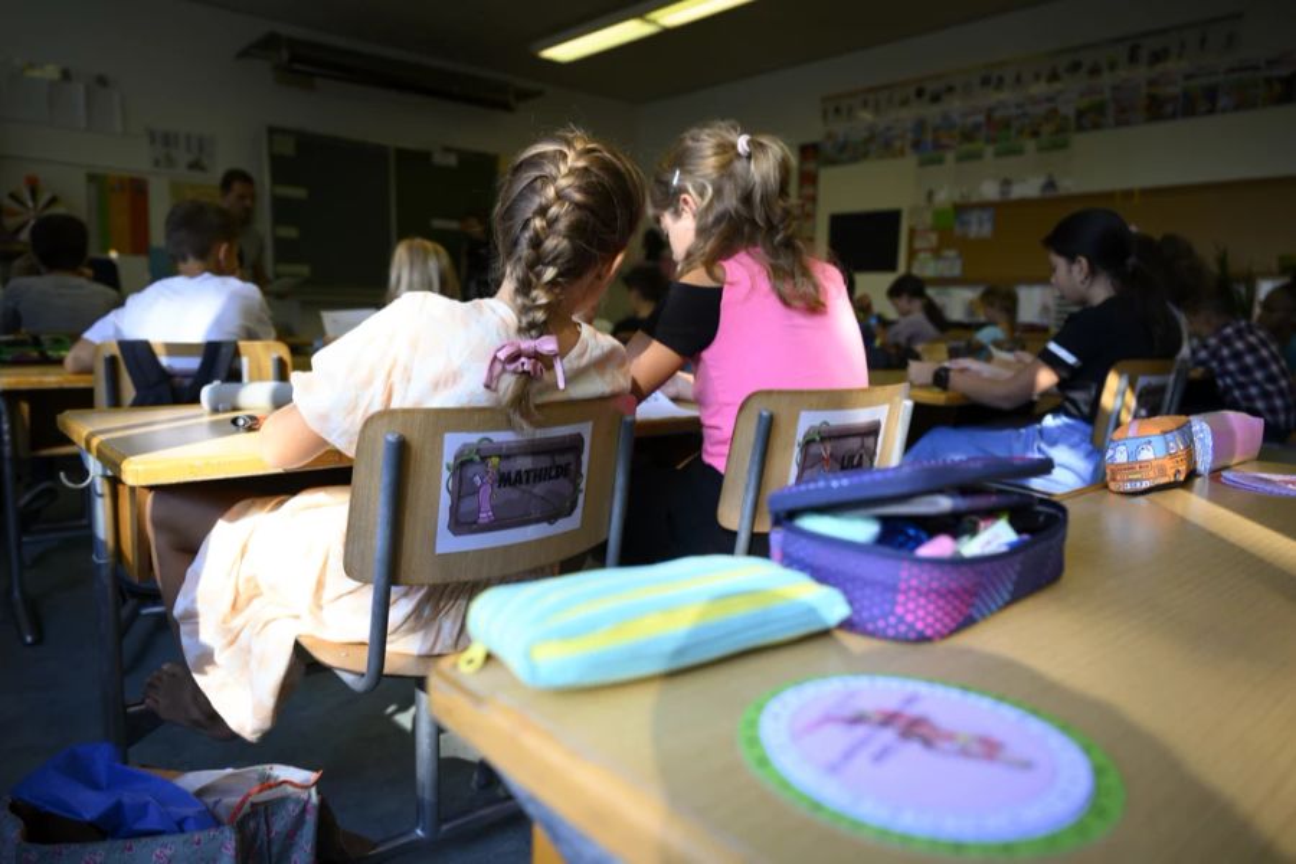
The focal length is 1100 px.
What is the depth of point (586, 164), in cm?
123.9
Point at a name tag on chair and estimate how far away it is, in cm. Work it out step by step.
Pixel: (511, 487)
Edges: (441, 516), (588, 455)
Apparent size = √((588 - 441)² + (516 - 455)²) = 159 px
Actual size ≈ 17.2 cm
Distance from the camera = focal length × actual size / apparent size = 1100 × 17.2 / 159 = 119.0 cm
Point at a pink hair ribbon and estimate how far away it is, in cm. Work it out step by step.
Pixel: (526, 360)
Edges: (487, 367), (560, 357)
Apparent size = √((560 - 487)² + (367 - 357)²) = 74 px
Actual size ≈ 7.8 cm
Distance from the camera = focal length × actual size / apparent size = 1100 × 7.8 / 74 = 115.9 cm
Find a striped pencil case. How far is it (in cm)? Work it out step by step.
Pixel: (644, 619)
Edges: (460, 657), (843, 596)
Apparent size = √((843 - 460)² + (657 - 596)²) = 388 px
Actual size ≈ 23.0 cm
Distance from the camera = focal length × actual size / apparent size = 1100 × 23.0 / 388 = 65.2 cm
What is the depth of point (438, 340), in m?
1.165
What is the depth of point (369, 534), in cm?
114.2
